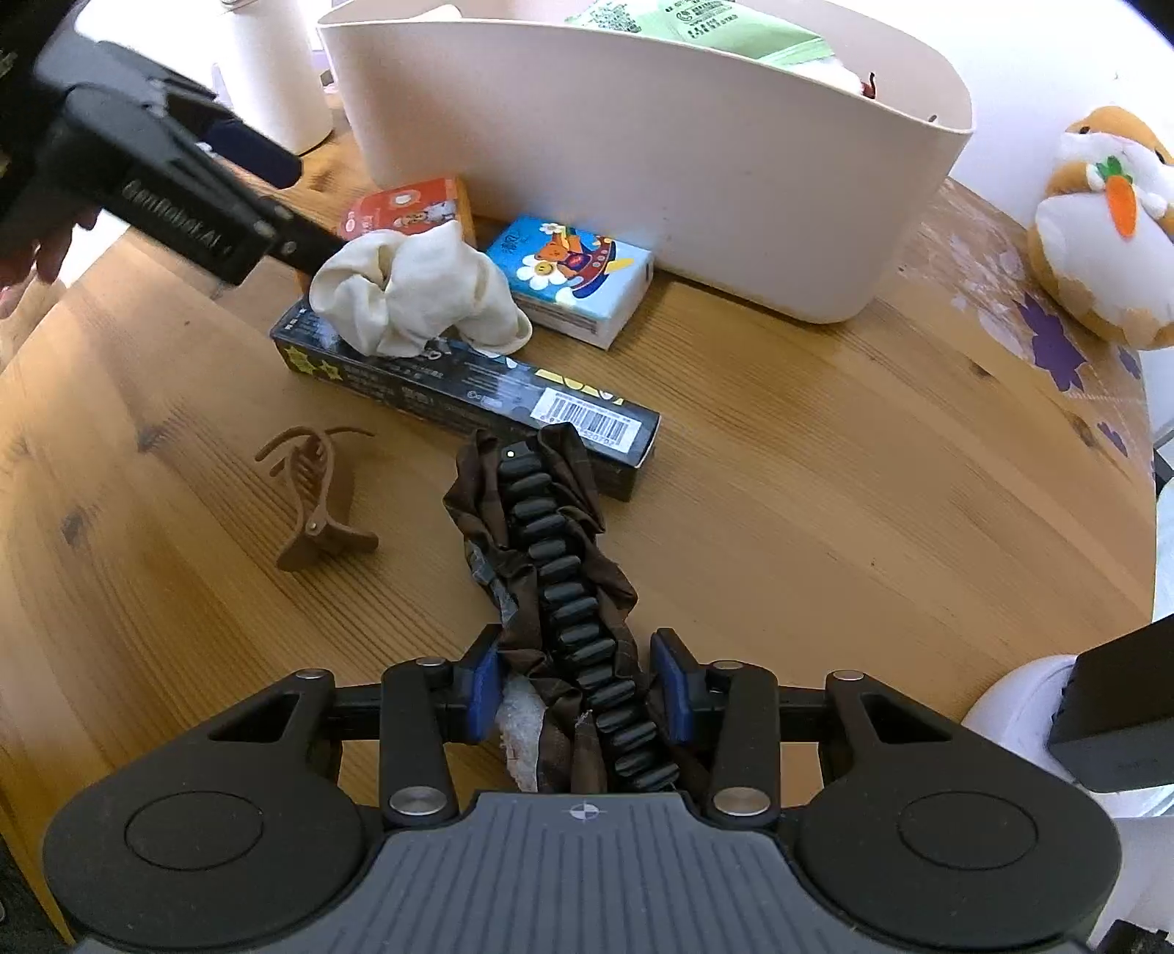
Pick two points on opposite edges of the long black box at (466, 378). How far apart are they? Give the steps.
Physical size: about 3.0 cm
Endpoints: (447, 427), (477, 352)
Apparent size = sqrt((477 - 447)^2 + (427 - 352)^2) = 81 px
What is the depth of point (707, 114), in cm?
14.8
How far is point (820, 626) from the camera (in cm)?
17.7
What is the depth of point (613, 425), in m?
0.179
